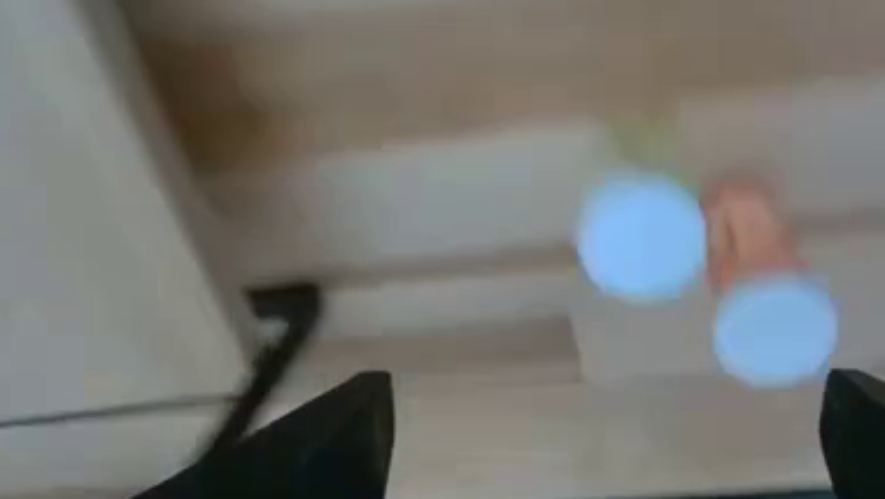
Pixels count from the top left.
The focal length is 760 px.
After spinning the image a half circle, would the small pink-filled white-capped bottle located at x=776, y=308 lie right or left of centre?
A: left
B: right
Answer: A
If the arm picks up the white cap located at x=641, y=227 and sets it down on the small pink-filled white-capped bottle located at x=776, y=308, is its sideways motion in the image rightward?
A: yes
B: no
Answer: A
